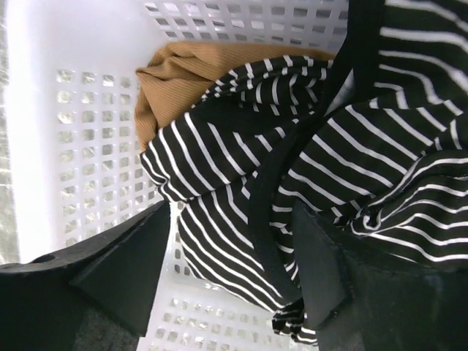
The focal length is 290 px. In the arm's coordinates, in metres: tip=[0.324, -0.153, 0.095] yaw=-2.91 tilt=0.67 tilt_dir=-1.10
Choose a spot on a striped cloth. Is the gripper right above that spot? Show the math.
Striped cloth: at (382, 168)
Where the gripper would land: (230, 207)
Error right in the picture: about 0.073 m
Error up in the picture: about 0.025 m
Picture right, in the arm's axes = (cos(yaw), sin(yaw)) = (cos(-2.91), sin(-2.91)) = (-0.973, -0.230)
Picture up, in the arm's axes = (-sin(yaw), cos(yaw)) = (0.230, -0.973)
Move = error right * picture right + error up * picture up = 0.073 * (-0.973, -0.230) + 0.025 * (0.230, -0.973) = (-0.065, -0.041) m
Target = tip + move = (0.324, -0.153) + (-0.065, -0.041) = (0.259, -0.194) m
Distance to move = sqrt((-0.065)^2 + (-0.041)^2) = 0.077 m
Lined up (within 0.02 m)? 0.077 >= 0.02, so no
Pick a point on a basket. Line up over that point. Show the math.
Basket: at (77, 51)
Where the gripper would land: (230, 207)
Error right in the picture: about -0.077 m
Error up in the picture: about 0.080 m
Picture right, in the arm's axes = (cos(yaw), sin(yaw)) = (cos(-2.91), sin(-2.91)) = (-0.973, -0.230)
Picture up, in the arm's axes = (-sin(yaw), cos(yaw)) = (0.230, -0.973)
Move = error right * picture right + error up * picture up = -0.077 * (-0.973, -0.230) + 0.080 * (0.230, -0.973) = (0.093, -0.060) m
Target = tip + move = (0.324, -0.153) + (0.093, -0.060) = (0.417, -0.213) m
Distance to move = sqrt(0.093^2 + (-0.060)^2) = 0.111 m
Lined up before moving (within 0.02 m)? 0.111 >= 0.02, so no
